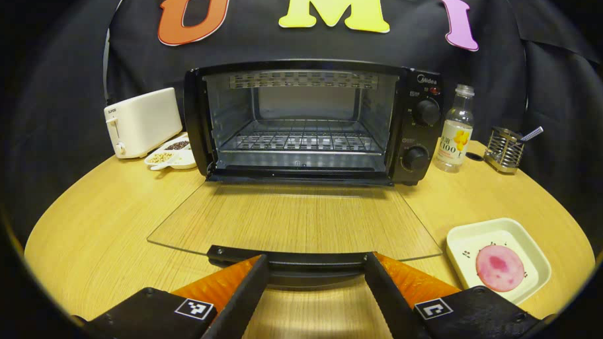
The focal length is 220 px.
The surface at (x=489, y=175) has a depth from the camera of 30.5 cm.
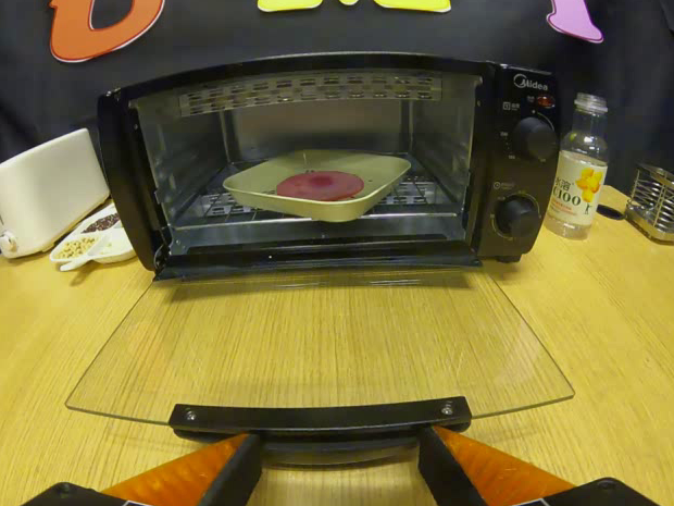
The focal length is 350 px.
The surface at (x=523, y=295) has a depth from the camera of 24.4 cm.
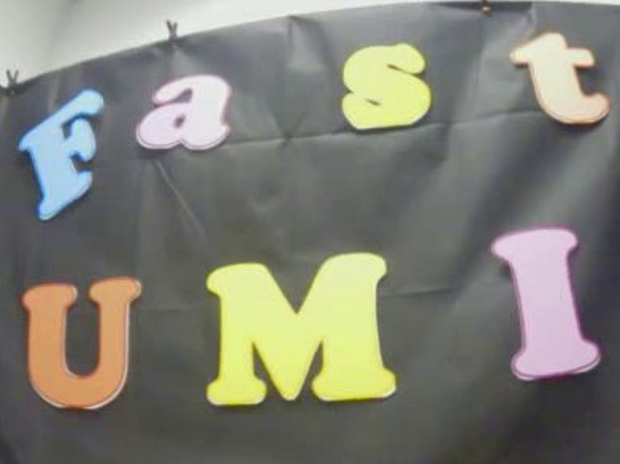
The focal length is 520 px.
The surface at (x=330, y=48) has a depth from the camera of 111.2 cm.
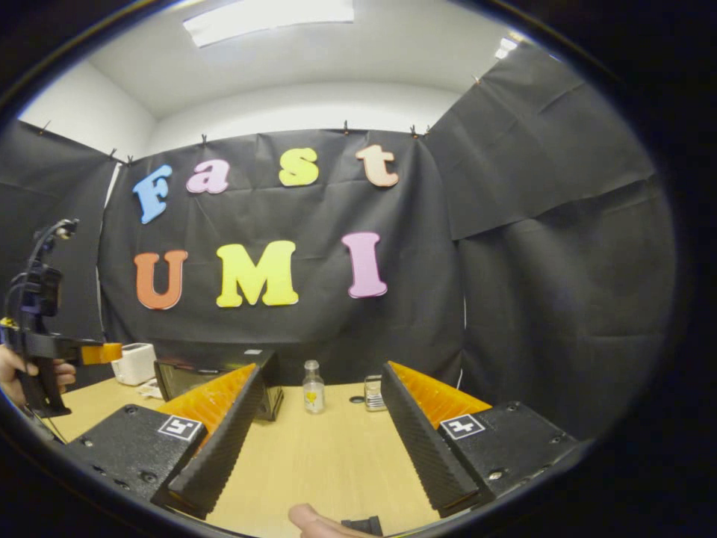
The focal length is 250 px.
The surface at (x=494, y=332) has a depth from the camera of 79.2 cm.
